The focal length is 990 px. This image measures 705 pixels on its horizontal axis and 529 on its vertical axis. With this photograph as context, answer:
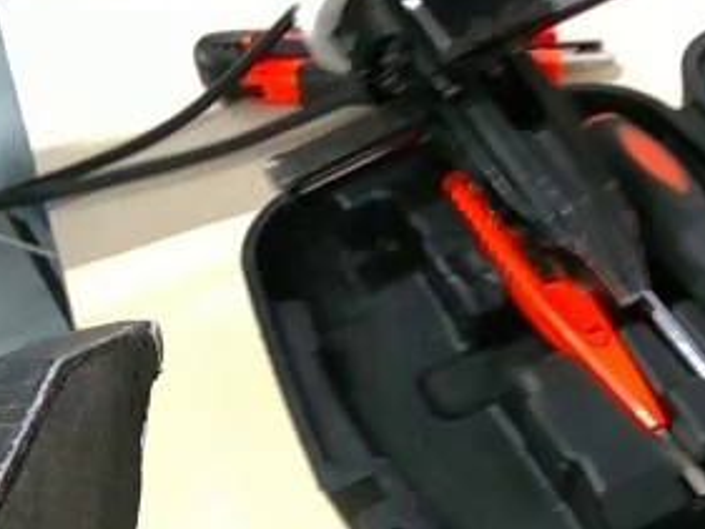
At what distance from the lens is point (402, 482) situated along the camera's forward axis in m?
0.226

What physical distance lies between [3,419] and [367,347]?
201 mm

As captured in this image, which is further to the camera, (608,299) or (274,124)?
(274,124)

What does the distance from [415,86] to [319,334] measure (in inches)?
2.88

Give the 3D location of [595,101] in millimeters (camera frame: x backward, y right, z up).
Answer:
(-305, 75, 50)

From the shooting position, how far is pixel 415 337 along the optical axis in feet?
0.885

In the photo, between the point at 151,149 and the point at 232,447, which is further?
the point at 151,149

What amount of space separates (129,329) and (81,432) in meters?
0.020

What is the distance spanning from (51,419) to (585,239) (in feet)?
0.651

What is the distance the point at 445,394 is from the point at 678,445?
2.36 inches

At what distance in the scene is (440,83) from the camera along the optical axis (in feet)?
0.880

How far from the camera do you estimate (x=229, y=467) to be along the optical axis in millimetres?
258

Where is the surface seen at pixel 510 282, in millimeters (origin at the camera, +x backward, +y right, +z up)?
(-265, 42, -5)

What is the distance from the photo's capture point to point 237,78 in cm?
36.1

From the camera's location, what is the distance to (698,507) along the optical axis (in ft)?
0.708

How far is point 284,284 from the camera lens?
11.10 inches

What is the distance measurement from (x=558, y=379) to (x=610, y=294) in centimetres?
2.9

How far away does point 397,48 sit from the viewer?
0.874ft

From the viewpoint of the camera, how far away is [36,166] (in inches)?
14.47

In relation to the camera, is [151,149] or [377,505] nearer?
[377,505]

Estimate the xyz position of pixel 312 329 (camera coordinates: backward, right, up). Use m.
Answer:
(-0.263, -0.010, -0.017)
